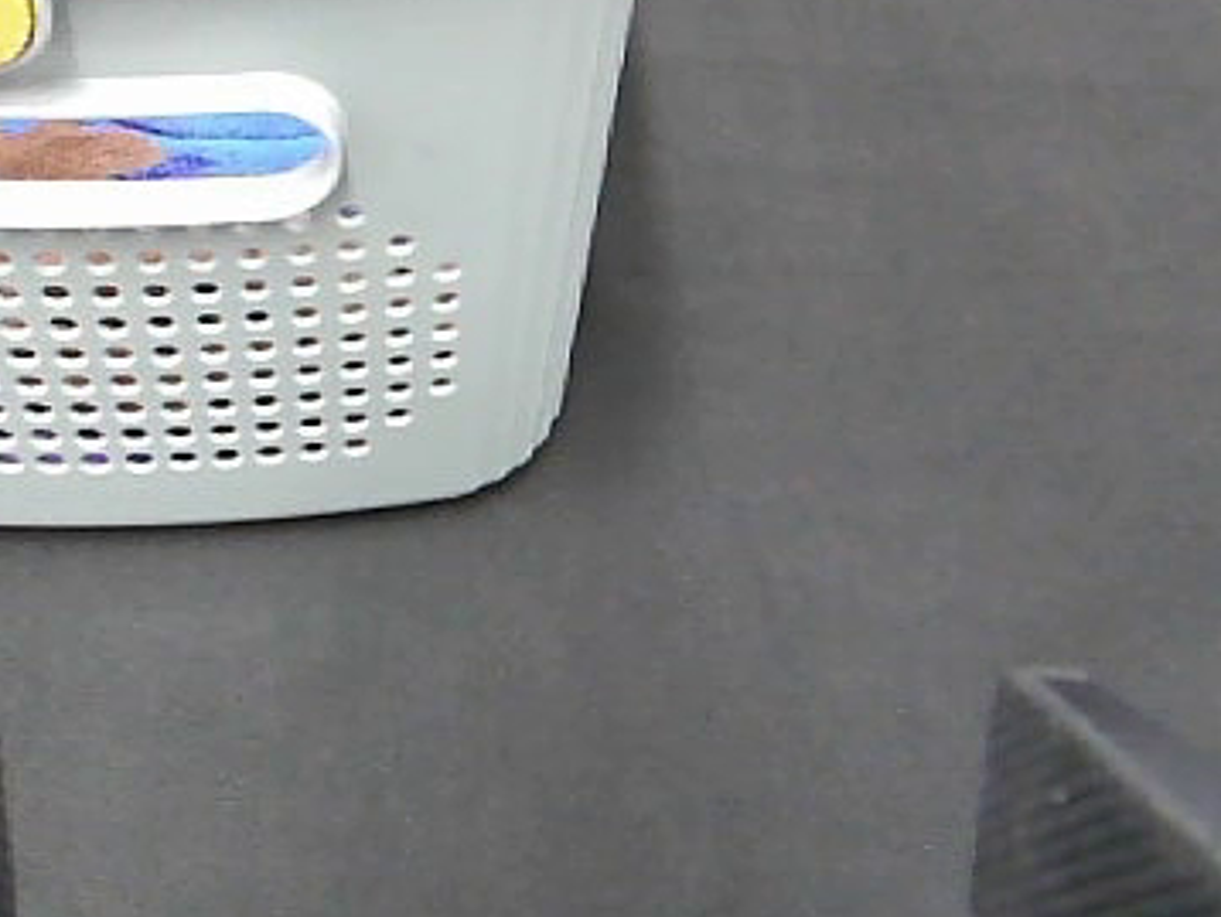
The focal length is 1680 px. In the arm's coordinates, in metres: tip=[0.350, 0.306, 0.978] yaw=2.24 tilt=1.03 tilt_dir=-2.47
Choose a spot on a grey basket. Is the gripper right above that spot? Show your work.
Grey basket: pixel (76, 335)
Spot straight below the gripper: below the image
Error right in the image ~ -0.086 m
Error up in the image ~ 0.184 m
Image right, in the arm's axes = (cos(yaw), sin(yaw)) = (cos(2.24), sin(2.24)) = (-0.620, 0.784)
Image up, in the arm's axes = (-sin(yaw), cos(yaw)) = (-0.784, -0.620)
Move = error right * image right + error up * image up = -0.086 * (-0.620, 0.784) + 0.184 * (-0.784, -0.620) = (-0.091, -0.182) m
Goal = tip + move = (0.350, 0.306) + (-0.091, -0.182) = (0.259, 0.124) m
Length of the move = sqrt((-0.091)**2 + (-0.182)**2) = 0.203 m
Lined up (within 0.02 m)? 0.203 >= 0.02, so no
